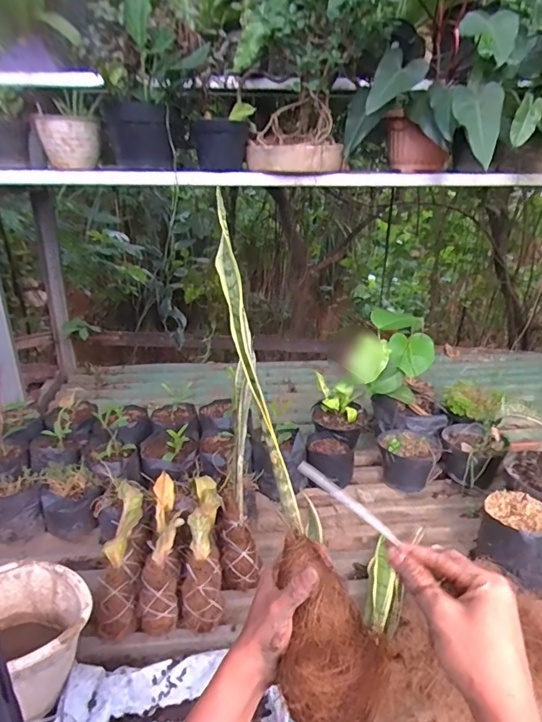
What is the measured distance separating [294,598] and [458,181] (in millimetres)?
1301

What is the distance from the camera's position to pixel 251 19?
1234 mm

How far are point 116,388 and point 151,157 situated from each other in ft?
2.806

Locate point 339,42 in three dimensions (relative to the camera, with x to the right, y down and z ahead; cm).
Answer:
(16.7, -77.1, 113.8)

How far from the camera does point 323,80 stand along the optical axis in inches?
48.14

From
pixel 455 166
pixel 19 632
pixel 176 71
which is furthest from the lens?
pixel 455 166

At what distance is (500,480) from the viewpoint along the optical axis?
128.5 centimetres

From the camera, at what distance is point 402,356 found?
1286 mm

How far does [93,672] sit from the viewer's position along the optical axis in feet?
2.519

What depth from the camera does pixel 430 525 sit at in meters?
1.165

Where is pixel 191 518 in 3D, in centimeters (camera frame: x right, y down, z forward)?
(-16.3, 32.1, 96.1)

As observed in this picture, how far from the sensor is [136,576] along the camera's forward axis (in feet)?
3.135

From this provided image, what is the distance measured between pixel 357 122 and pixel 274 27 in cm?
29.8

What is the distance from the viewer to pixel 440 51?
1.234 m

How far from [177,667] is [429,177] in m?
1.321

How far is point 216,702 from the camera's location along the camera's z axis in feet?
1.334

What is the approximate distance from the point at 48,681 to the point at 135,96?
1273 millimetres

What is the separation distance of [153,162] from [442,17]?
2.712ft

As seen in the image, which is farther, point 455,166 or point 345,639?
point 455,166

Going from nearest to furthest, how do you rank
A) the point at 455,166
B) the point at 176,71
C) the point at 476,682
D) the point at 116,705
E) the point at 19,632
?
the point at 476,682 < the point at 116,705 < the point at 19,632 < the point at 176,71 < the point at 455,166

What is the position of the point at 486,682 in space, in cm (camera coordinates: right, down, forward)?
(14.5, 21.6, 31.7)

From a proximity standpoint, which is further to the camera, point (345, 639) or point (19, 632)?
point (19, 632)

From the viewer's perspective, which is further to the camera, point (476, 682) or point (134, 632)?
point (134, 632)
